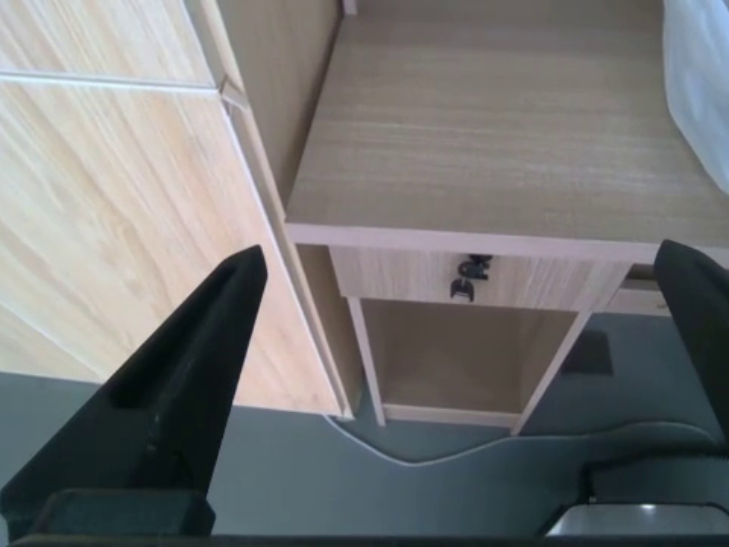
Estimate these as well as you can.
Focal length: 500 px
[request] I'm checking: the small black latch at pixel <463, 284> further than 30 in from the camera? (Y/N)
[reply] N
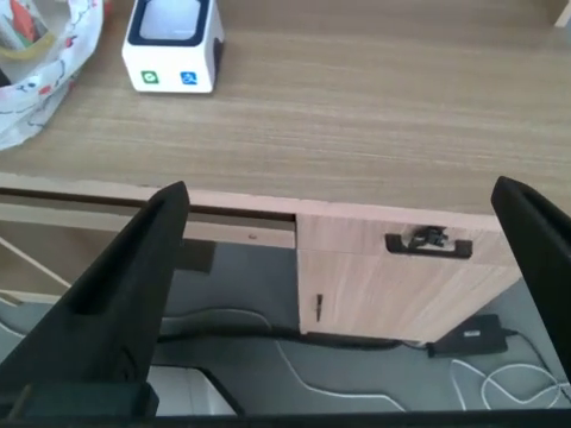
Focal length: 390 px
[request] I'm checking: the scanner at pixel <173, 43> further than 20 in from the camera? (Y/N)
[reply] N
